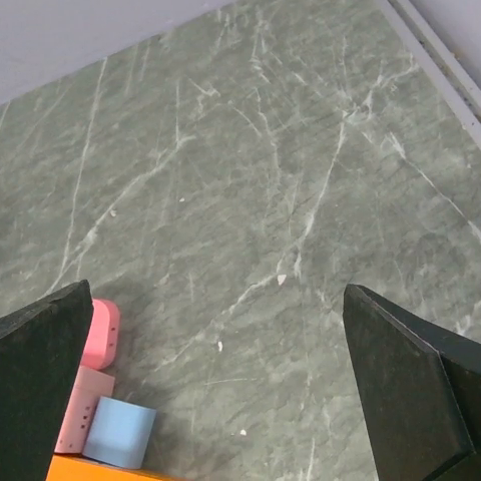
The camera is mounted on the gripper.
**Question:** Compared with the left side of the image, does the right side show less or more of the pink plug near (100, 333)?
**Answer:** Less

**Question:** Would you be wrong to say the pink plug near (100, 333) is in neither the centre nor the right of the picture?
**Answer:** No

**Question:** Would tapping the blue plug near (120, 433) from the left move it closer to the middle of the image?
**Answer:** Yes

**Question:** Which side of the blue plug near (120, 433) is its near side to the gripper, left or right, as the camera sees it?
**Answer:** Right

